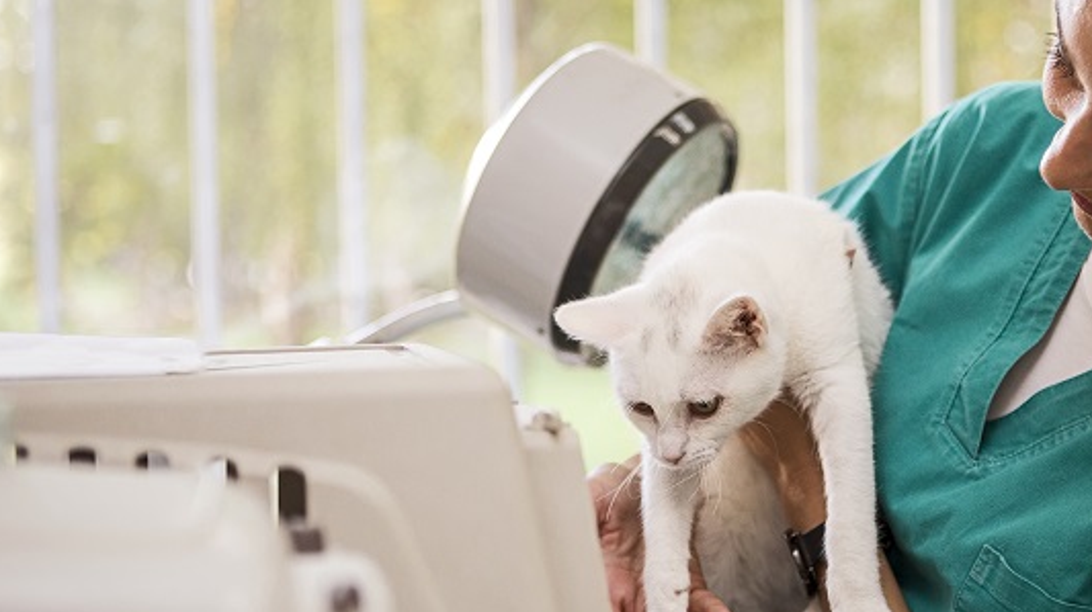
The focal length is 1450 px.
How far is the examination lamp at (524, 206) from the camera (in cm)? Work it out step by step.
Edges: (610, 44), (387, 343)
Real span ~ 29.1 cm
Span in the image = sqrt((610 - 387)**2 + (343 - 44)**2) = 373 px
Depth = focal length * real span / span in the image = 1450 * 29.1 / 373 = 113.1 cm
